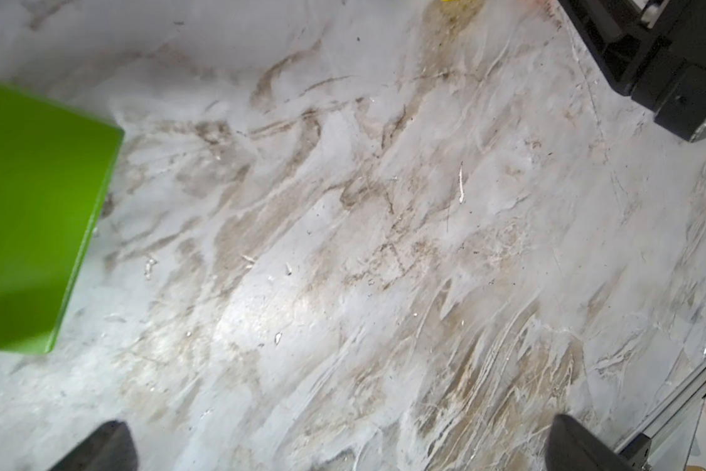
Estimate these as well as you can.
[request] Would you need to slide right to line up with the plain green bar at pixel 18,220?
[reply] No
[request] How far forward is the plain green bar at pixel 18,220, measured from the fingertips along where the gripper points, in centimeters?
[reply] 2.6
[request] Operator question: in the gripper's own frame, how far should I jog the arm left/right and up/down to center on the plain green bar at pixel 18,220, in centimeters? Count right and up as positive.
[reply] [-7.7, 3.8]
